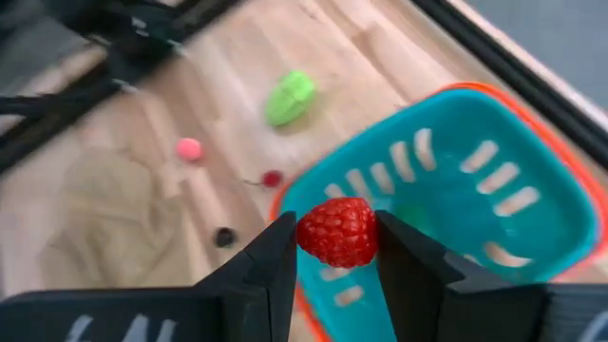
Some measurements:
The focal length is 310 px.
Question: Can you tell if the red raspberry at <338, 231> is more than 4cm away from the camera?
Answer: Yes

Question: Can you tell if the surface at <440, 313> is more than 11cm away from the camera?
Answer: No

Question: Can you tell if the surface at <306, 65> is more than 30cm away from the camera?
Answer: Yes

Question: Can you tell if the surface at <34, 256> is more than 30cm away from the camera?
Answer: Yes

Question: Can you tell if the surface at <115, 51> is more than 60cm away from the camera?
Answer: No

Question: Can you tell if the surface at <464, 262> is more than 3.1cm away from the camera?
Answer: Yes

